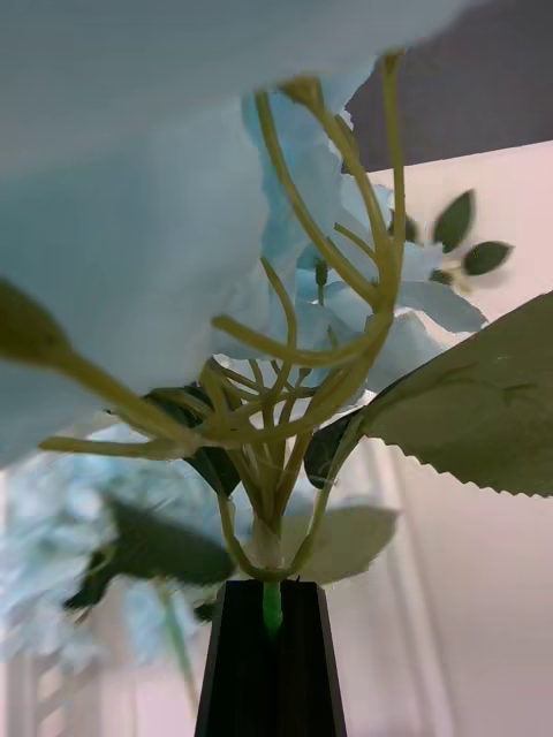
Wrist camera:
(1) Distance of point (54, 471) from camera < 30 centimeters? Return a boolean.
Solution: false
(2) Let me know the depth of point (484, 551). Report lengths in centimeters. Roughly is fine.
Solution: 37 centimeters
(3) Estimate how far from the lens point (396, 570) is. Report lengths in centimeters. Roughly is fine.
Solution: 36 centimeters
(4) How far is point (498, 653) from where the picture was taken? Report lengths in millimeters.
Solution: 346 millimeters
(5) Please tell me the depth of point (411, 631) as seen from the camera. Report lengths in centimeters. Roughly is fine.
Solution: 35 centimeters
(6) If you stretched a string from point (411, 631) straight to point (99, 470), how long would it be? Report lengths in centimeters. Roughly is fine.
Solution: 29 centimeters
